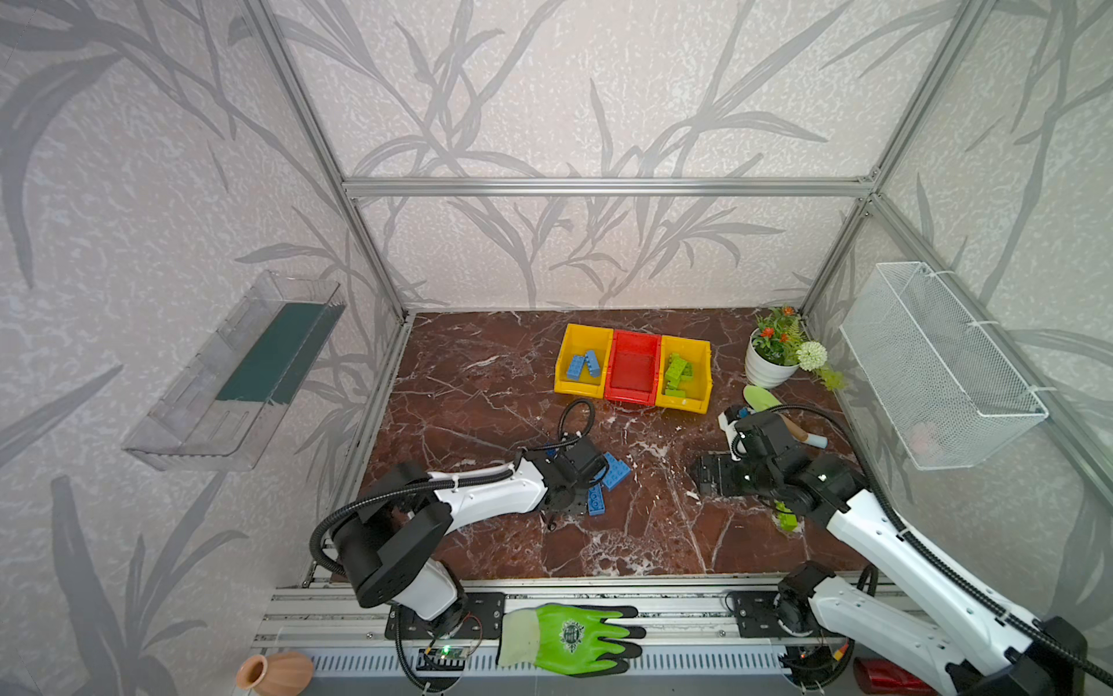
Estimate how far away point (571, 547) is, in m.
0.833
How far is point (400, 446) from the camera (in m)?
0.967
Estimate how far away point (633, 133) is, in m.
0.895
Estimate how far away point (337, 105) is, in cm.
84.0
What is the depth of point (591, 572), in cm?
79.8
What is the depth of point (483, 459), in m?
0.944
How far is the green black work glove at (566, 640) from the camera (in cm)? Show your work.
Physical span ≈ 22.0 cm
Edge pixels: (500, 637), (631, 642)
Apparent span = √((631 - 500)² + (642 - 637)²) = 131 px
Focal length ≈ 430 px
Distance from the camera = focal length × physical span / apparent span = 430 × 22.0 / 131 = 72.2 cm
